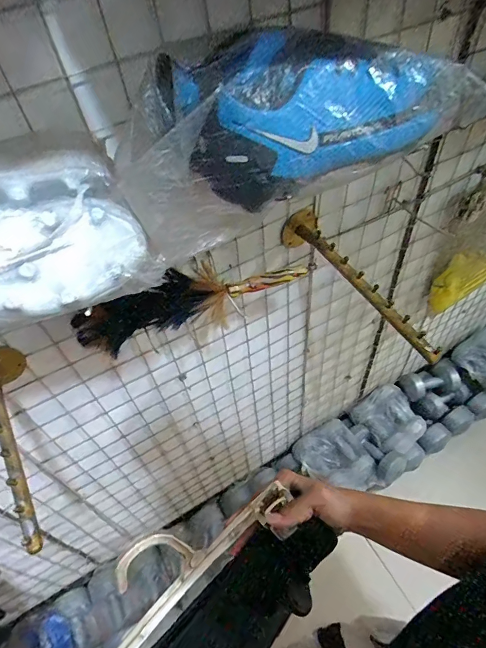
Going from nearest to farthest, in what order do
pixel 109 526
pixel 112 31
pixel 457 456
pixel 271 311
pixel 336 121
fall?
1. pixel 336 121
2. pixel 112 31
3. pixel 271 311
4. pixel 109 526
5. pixel 457 456

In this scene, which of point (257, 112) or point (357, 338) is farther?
point (357, 338)

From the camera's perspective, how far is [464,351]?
54.92 inches

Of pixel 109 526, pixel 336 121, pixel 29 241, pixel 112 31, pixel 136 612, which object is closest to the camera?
pixel 29 241

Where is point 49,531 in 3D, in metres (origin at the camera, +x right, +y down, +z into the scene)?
(-0.442, 0.473, 0.887)

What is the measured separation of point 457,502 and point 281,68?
5.439 ft

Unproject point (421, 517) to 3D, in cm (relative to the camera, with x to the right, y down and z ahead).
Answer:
(18.6, 20.2, 40.6)

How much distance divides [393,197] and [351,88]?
0.432 metres

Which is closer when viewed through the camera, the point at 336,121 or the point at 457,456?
the point at 336,121

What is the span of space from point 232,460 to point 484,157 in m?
0.948

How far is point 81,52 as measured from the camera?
1.151ft

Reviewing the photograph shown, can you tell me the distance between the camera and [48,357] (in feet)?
1.848

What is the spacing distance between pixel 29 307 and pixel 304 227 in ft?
1.528

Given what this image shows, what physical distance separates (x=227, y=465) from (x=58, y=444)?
56.4cm

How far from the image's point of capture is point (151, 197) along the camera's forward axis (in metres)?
0.300

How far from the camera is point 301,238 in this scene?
652 mm

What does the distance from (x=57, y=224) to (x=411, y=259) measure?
0.809 metres

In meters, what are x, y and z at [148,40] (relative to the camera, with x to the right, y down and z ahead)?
(-0.088, -0.265, 0.364)

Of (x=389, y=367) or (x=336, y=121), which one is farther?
(x=389, y=367)

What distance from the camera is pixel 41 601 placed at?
3.549 ft

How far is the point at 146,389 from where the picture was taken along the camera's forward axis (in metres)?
0.727

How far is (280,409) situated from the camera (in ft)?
3.600

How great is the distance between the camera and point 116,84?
376 mm
